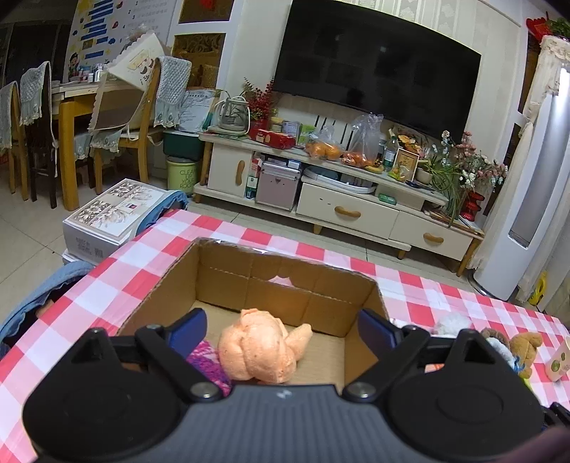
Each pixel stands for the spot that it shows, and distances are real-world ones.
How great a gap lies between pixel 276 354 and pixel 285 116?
143.5 centimetres

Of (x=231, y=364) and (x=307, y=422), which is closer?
(x=307, y=422)

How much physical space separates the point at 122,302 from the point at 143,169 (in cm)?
123.8

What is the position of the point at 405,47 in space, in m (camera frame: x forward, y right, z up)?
(1.002, 0.650, 1.089)

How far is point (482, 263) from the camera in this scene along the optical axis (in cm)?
121.8

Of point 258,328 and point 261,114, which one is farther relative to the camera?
point 261,114

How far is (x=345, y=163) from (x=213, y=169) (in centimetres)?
67.5

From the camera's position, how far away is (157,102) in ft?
3.51

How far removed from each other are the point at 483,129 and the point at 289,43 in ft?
4.04

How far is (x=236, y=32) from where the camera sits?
3.782ft

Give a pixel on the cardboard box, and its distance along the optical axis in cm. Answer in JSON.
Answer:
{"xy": [285, 289], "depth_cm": 28.5}

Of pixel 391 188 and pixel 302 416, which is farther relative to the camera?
pixel 391 188

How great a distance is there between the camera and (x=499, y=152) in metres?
1.15

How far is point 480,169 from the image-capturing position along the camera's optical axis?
1165 mm

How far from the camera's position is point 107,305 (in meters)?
0.27

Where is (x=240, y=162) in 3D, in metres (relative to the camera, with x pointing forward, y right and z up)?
(1.278, -0.219, 0.443)

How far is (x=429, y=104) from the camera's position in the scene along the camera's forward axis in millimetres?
1133

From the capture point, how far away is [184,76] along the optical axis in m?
1.19
